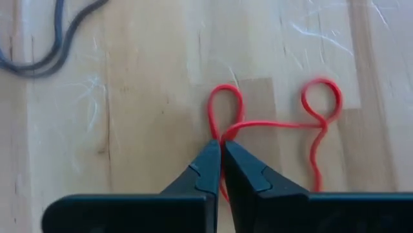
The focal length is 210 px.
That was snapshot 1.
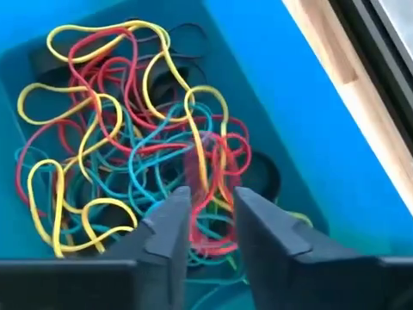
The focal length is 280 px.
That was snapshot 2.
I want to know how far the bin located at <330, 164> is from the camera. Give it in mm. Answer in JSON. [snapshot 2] {"answer_mm": 175}
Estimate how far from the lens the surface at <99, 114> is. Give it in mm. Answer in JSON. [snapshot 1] {"answer_mm": 105}
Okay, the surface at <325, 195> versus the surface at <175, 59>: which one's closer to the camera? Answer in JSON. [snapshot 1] {"answer": "surface at <325, 195>"}
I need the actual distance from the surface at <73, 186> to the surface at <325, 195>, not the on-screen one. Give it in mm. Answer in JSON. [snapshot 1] {"answer_mm": 112}
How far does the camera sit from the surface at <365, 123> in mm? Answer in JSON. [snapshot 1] {"answer_mm": 101}
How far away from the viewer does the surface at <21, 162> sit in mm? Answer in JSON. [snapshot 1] {"answer_mm": 106}
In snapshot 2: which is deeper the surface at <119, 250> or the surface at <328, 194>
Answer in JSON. {"answer": "surface at <328, 194>"}
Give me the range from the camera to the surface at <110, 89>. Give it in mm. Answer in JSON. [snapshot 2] {"answer_mm": 187}
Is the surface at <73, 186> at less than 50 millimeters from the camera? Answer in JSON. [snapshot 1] {"answer": false}
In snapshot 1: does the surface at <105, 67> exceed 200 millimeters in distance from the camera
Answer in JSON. {"answer": false}
